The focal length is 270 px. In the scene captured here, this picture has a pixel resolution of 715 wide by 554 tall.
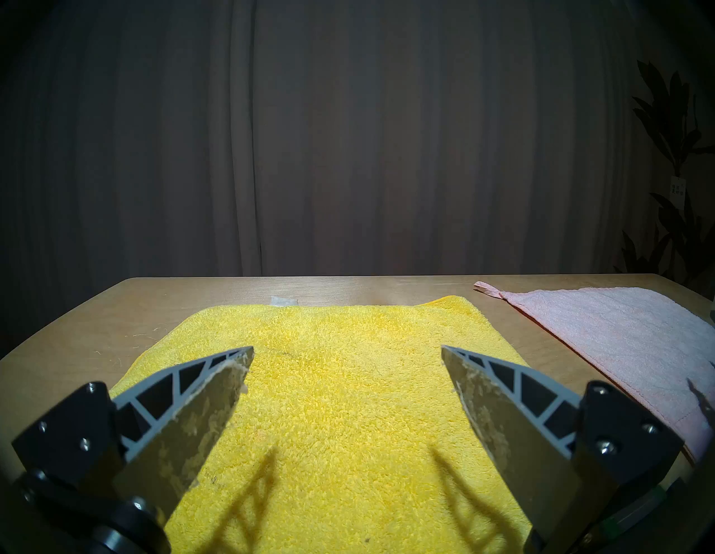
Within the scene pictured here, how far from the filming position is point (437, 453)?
145 millimetres

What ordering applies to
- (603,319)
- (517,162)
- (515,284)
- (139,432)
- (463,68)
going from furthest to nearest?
(517,162) > (463,68) > (515,284) > (603,319) > (139,432)

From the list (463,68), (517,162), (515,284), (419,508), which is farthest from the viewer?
(517,162)

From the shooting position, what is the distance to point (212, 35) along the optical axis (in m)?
0.76

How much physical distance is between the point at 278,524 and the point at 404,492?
62 millimetres

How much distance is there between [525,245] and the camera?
102.4 cm

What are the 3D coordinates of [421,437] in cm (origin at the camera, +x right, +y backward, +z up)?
(4.2, -15.7, -9.8)

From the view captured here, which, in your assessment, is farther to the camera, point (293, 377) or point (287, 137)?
point (287, 137)

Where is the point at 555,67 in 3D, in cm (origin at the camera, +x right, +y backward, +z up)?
(77.6, -82.4, 79.6)

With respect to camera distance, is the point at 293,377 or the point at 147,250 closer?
the point at 293,377

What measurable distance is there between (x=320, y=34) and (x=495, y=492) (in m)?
1.16

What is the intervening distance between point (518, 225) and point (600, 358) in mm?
907

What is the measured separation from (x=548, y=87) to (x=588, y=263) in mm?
744

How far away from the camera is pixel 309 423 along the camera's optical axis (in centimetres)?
16.5

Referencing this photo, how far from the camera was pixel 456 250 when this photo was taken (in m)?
1.03

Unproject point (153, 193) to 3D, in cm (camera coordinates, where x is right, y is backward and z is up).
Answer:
(-72.6, -90.0, 29.9)

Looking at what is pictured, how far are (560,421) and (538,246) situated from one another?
3.928 feet

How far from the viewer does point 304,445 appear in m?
0.15

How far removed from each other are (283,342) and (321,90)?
90.8 cm

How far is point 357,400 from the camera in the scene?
7.29 inches

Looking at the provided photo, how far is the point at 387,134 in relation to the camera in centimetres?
90.2

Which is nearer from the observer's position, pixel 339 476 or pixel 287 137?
pixel 339 476

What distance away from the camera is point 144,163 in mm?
868
